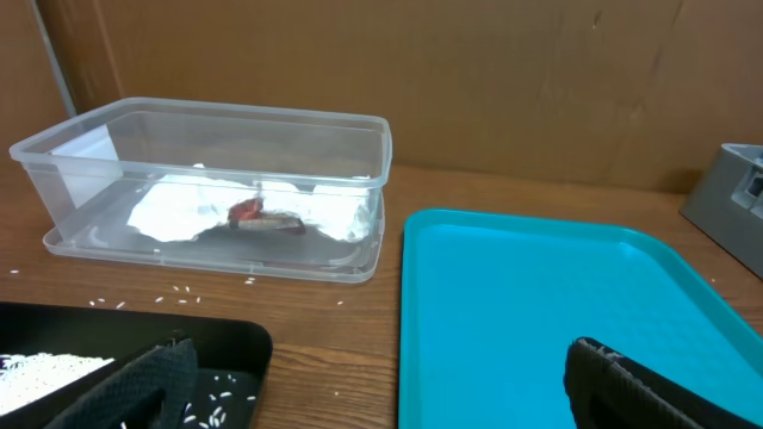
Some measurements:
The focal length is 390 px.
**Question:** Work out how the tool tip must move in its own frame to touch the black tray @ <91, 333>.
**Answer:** 19.8cm to the left; 11.4cm down; 12.7cm forward

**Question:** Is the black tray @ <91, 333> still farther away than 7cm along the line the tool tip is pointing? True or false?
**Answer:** true

